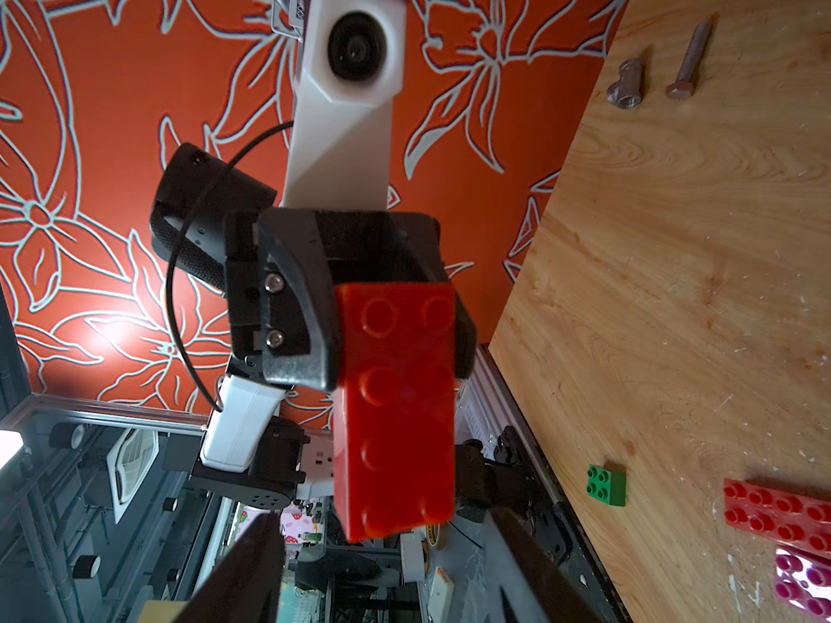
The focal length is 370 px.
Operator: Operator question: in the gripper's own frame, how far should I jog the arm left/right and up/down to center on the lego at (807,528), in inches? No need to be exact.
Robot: right 11 inches and down 5 inches
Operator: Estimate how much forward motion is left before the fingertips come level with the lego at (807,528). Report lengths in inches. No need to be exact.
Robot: 4 inches
